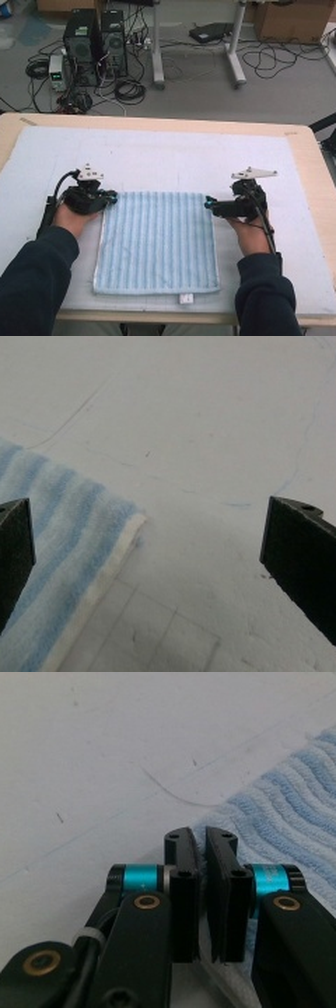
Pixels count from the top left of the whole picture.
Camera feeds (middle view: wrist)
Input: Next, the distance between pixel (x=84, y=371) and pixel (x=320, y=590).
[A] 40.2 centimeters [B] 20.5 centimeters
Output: B
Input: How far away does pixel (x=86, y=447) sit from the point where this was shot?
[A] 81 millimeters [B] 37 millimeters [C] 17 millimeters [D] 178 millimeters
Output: D
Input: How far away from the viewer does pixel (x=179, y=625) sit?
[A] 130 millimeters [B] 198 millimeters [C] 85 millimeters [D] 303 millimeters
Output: A
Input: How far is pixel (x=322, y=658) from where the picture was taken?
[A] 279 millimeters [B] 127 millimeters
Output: B
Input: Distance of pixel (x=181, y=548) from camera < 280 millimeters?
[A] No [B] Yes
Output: B
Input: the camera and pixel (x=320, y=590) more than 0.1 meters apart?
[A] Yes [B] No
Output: B
